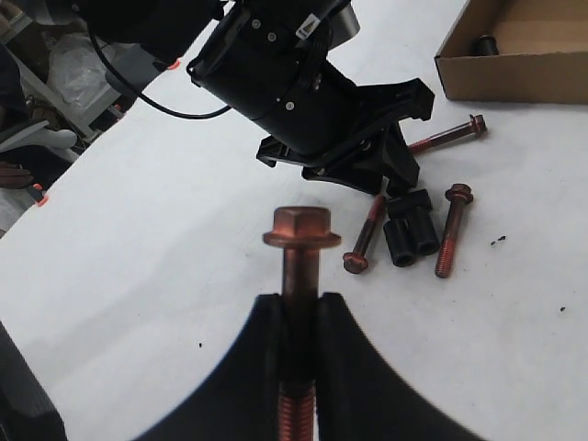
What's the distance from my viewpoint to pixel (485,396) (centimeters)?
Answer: Looks like 26 cm.
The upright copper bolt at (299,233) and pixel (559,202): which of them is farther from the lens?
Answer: Looks like pixel (559,202).
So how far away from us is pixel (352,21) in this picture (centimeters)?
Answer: 31 cm or so.
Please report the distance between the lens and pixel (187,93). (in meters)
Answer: Somewhere near 0.68 m.
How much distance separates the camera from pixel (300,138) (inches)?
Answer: I'd estimate 12 in.
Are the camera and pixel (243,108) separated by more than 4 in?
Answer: Yes.
